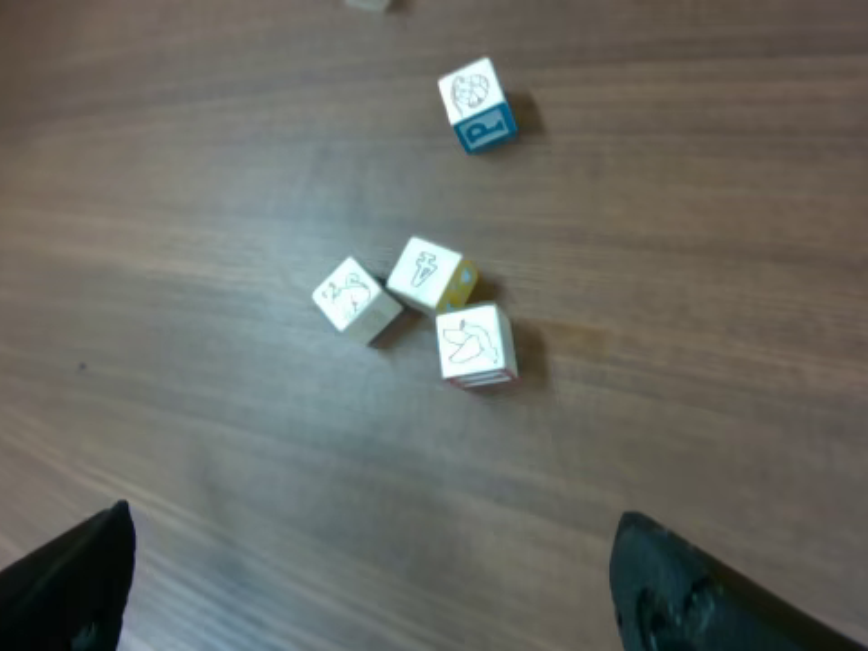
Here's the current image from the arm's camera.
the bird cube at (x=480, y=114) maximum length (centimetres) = 4.3
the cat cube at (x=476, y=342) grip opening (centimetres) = 3.4
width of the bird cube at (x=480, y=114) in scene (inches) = 1.2
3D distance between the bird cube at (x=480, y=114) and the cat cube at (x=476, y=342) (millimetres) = 119
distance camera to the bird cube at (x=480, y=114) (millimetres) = 297
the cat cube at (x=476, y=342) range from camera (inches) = 10.4
